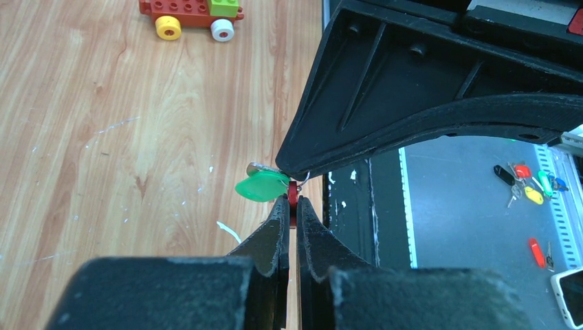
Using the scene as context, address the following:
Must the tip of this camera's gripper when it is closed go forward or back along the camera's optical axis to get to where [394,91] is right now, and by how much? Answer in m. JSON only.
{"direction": "back", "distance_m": 0.023}

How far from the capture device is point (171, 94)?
337 millimetres

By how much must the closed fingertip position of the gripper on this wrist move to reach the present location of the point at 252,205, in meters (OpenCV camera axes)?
(-0.048, 0.025, 0.185)

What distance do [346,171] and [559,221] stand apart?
45.1 centimetres

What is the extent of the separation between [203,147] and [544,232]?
582 mm

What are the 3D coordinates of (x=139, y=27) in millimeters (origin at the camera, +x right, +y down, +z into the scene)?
(-185, -165, 346)

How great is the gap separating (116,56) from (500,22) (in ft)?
1.180

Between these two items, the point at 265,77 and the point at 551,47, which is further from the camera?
the point at 265,77

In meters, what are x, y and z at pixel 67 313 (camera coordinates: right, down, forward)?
(-0.025, 0.016, 0.031)

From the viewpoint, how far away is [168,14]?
336 millimetres

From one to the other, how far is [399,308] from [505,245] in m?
0.552

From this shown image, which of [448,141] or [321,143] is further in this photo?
[448,141]

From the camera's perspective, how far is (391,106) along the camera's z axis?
12.7 cm

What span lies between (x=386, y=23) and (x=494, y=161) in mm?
515

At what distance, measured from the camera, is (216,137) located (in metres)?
0.342

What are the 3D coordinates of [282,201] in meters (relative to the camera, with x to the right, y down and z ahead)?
(-0.006, 0.016, 0.136)

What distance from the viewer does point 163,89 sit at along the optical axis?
0.335 metres

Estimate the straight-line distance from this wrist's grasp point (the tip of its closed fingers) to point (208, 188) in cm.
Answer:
19.7

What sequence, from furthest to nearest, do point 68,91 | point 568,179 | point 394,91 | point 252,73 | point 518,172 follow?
1. point 568,179
2. point 518,172
3. point 252,73
4. point 68,91
5. point 394,91

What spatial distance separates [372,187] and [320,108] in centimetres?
28.3

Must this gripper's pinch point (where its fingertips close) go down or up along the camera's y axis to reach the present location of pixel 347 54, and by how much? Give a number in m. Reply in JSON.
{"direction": "up", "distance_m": 0.069}

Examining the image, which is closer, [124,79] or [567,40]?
[567,40]

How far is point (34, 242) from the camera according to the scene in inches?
9.92

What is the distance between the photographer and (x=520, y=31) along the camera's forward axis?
0.091 m

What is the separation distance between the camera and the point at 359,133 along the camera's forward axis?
0.132 m

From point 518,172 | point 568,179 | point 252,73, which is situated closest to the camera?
point 252,73

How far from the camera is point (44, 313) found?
0.241 metres
